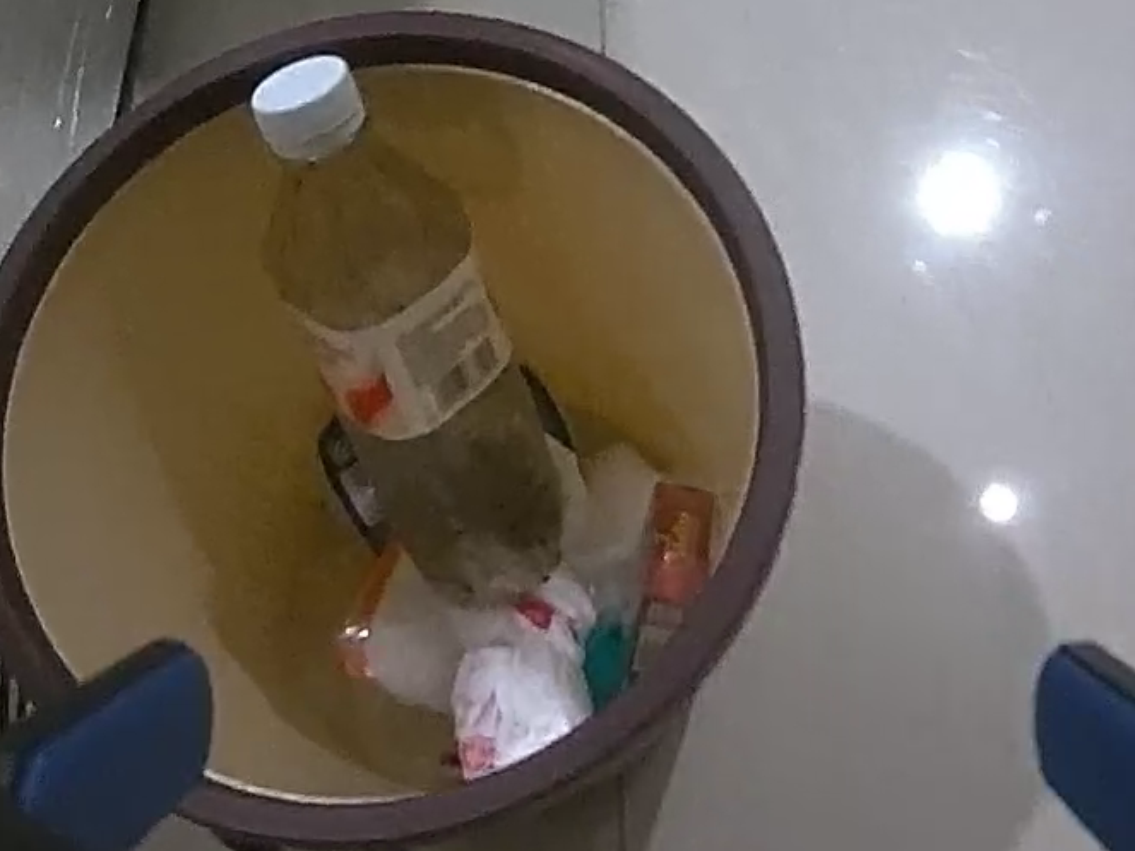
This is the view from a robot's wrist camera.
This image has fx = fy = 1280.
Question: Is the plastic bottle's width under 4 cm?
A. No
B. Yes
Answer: A

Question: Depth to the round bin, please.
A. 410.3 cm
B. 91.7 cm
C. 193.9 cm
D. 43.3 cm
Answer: D

